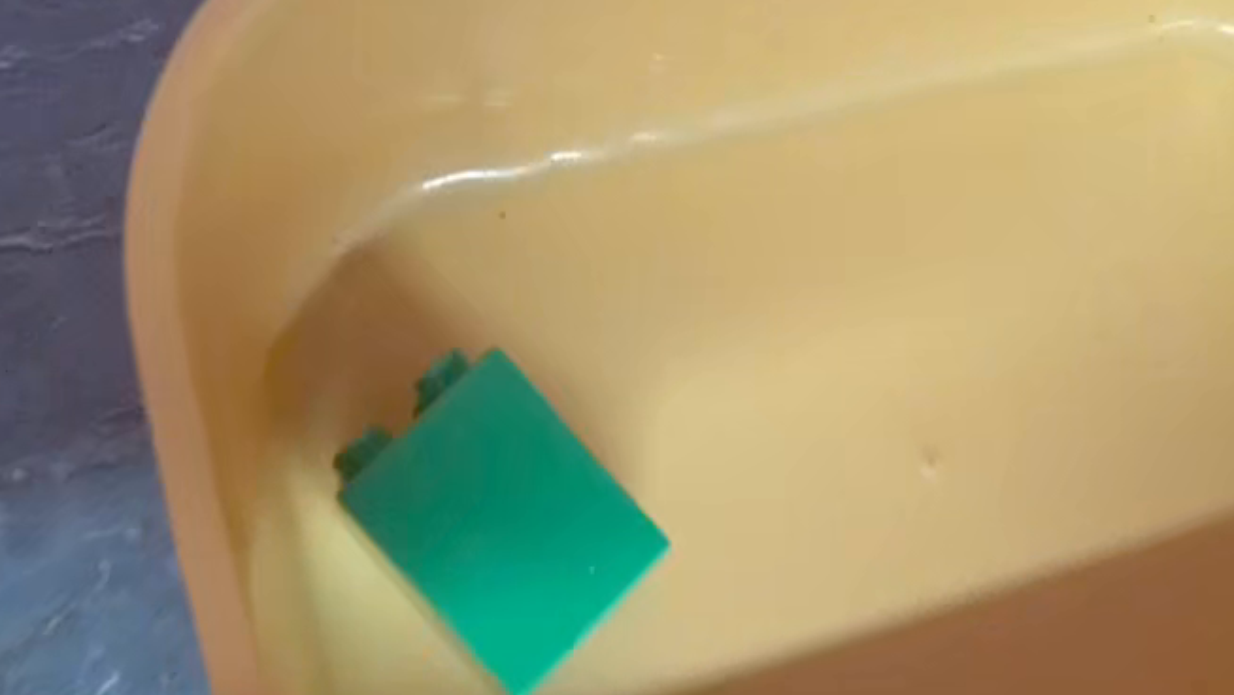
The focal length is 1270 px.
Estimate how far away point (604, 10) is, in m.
0.191
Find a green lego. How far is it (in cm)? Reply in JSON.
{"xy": [504, 524], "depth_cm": 18.3}
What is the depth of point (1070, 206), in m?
0.243
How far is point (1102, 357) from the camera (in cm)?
24.2
